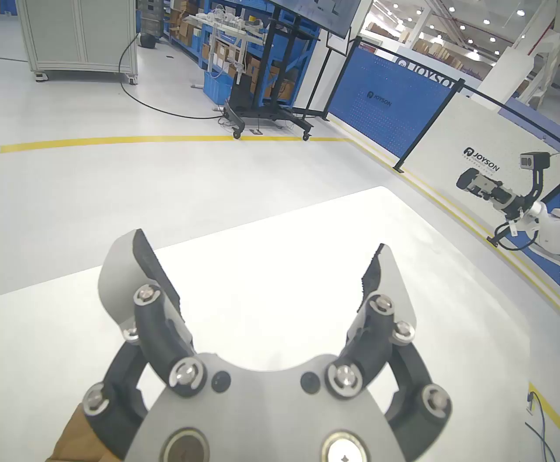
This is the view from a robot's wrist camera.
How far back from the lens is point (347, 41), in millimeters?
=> I'd say 2417 mm.
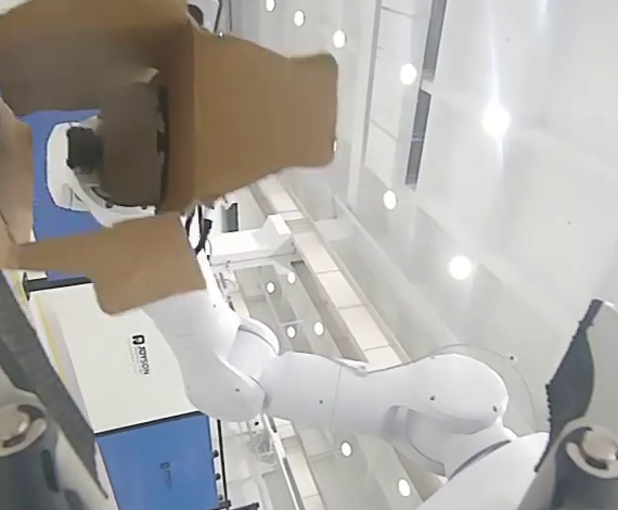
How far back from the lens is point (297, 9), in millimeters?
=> I'd say 7356 mm.
